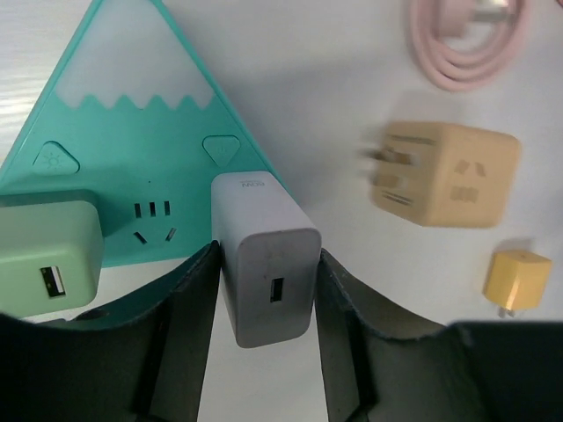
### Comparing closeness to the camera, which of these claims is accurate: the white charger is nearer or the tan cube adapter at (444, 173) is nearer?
the white charger is nearer

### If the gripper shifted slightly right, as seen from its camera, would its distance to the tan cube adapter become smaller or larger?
smaller

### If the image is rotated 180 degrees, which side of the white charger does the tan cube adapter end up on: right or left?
left

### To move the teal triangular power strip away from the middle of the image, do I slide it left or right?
left

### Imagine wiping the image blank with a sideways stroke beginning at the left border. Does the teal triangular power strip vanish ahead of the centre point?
yes

